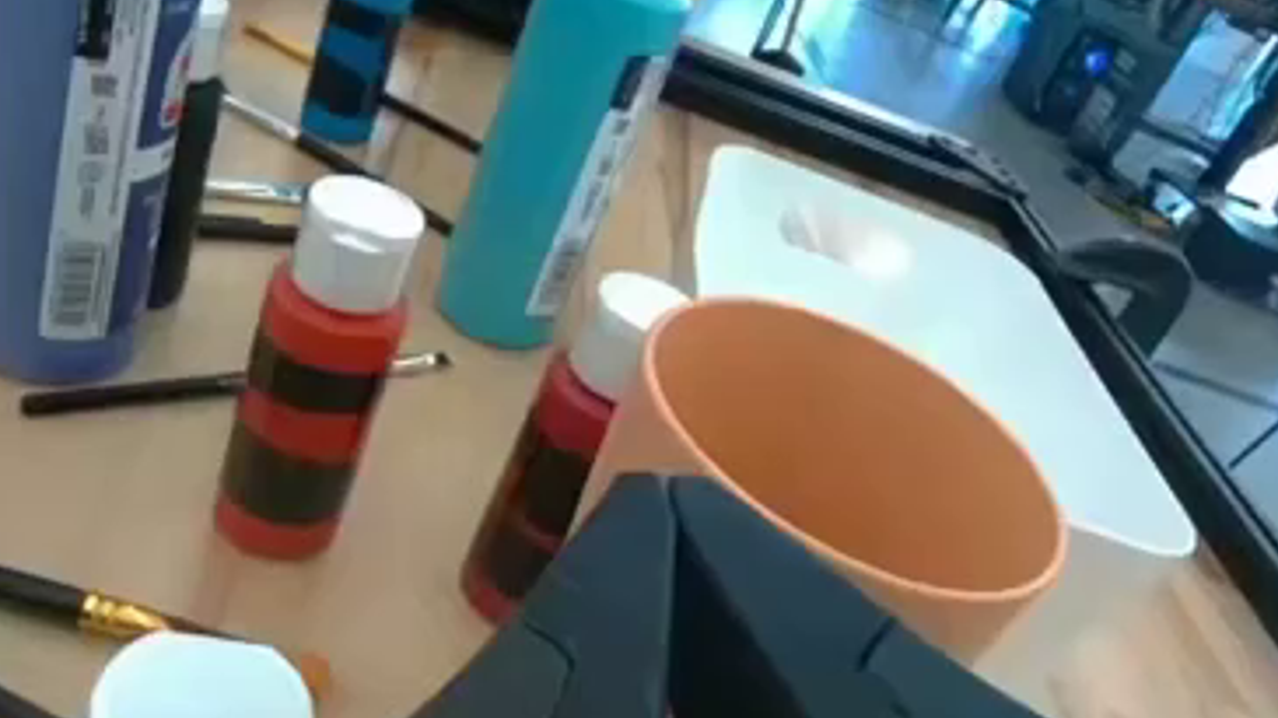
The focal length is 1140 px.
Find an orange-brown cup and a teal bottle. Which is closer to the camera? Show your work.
Orange-brown cup: pixel (779, 408), depth ~ 21.7 cm
Teal bottle: pixel (600, 33), depth ~ 35.3 cm
Comparison: 21.7 < 35.3
Closer: orange-brown cup
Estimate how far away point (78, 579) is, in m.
0.271
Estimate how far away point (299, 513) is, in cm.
28.9
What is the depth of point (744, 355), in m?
0.212
